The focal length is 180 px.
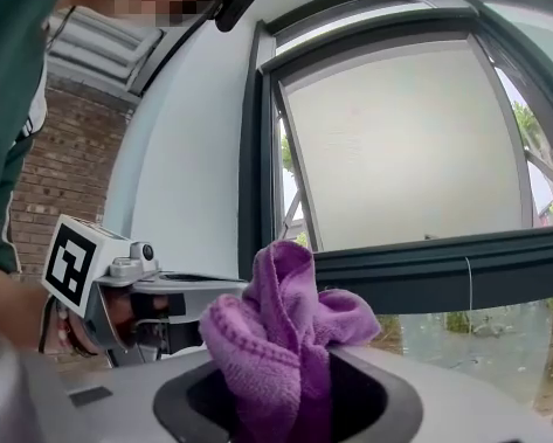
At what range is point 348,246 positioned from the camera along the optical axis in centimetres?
52.2

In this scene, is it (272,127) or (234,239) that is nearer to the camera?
(234,239)

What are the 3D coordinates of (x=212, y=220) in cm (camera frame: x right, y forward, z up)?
(-14.5, 39.4, 0.5)

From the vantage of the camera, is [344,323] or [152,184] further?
[152,184]

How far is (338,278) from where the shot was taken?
0.305 metres

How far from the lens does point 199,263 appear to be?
0.344 m

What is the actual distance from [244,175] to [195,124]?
178 mm

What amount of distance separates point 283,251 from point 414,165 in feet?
1.722

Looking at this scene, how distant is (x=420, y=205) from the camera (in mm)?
404

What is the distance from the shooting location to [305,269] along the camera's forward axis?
0.102 meters

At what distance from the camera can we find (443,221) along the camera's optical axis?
14.31 inches

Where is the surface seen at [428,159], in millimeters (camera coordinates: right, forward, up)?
(414, 390, 189)

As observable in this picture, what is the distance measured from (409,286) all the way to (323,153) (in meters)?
0.496

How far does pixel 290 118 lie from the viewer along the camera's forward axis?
651 mm

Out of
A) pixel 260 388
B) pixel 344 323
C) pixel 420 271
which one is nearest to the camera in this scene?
pixel 260 388

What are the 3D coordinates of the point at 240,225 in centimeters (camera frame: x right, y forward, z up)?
(-9.1, 44.4, -0.8)

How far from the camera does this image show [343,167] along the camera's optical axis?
1.802 ft

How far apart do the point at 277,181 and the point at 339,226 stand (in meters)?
0.238

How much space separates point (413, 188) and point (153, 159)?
2.032ft

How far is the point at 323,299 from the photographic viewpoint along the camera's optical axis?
98 millimetres

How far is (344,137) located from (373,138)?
0.096m

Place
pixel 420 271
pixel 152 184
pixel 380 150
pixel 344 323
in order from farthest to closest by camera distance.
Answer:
pixel 380 150 → pixel 152 184 → pixel 420 271 → pixel 344 323

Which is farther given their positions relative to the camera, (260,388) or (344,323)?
(344,323)
